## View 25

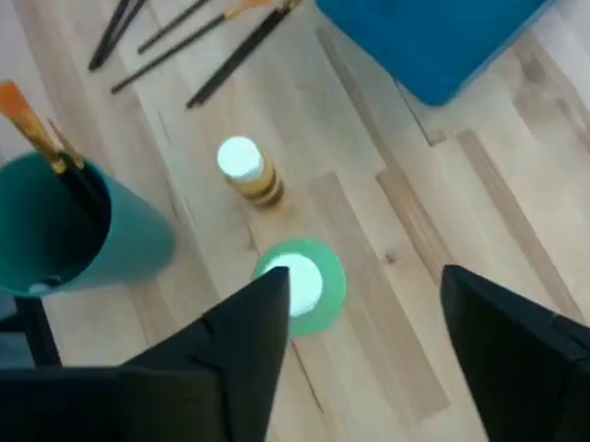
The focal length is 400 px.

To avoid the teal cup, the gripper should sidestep right.
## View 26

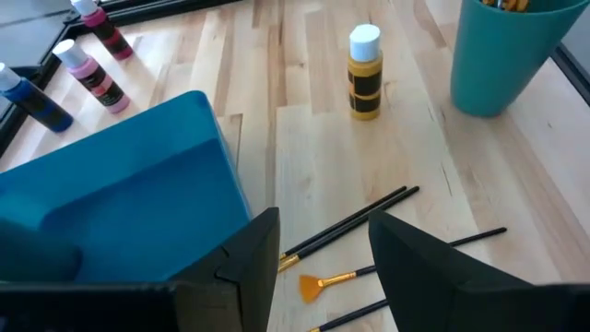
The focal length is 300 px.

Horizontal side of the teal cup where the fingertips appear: left
